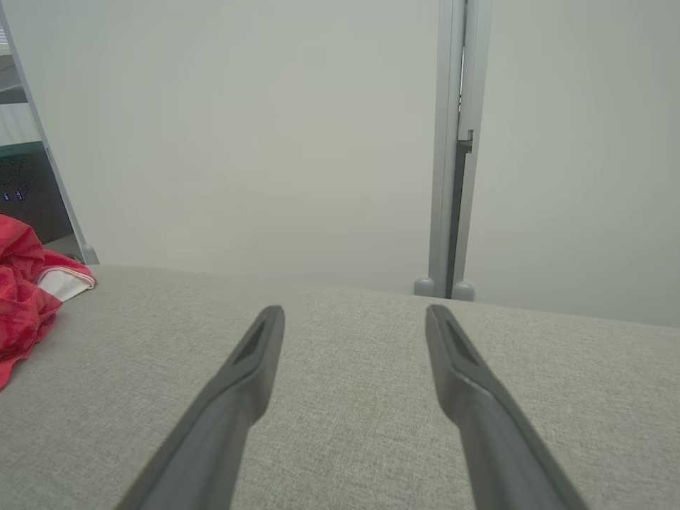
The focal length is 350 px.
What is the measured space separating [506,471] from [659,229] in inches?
23.84

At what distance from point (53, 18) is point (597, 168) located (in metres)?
1.08

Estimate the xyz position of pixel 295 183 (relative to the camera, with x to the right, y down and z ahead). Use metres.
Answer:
(-0.087, -0.138, 0.692)

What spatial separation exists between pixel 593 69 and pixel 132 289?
2.112 ft

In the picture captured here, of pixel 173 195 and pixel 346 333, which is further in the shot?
pixel 173 195

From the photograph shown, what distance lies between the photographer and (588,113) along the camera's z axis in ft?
1.57

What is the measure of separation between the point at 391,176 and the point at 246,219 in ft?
1.08

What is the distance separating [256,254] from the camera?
0.79 meters

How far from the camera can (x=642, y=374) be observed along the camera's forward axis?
220mm

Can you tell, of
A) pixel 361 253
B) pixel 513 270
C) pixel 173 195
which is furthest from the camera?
pixel 173 195

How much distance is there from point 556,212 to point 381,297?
356mm

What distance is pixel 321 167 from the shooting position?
66.1 centimetres

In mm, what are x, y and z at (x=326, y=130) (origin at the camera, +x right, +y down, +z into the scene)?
(-23, -218, 634)

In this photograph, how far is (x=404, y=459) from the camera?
166 millimetres

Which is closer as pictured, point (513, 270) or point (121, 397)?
point (121, 397)

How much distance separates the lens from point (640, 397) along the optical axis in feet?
0.65

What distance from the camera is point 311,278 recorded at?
75.3 cm

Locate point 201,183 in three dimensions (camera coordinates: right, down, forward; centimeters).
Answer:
(-30.0, -15.4, 77.5)

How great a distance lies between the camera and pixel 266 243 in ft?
2.51

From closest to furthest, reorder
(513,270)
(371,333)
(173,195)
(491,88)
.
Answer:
1. (371,333)
2. (491,88)
3. (513,270)
4. (173,195)

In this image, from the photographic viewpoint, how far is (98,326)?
12.43 inches

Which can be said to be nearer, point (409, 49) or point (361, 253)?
point (409, 49)

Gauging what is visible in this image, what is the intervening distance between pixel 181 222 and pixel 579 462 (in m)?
0.85
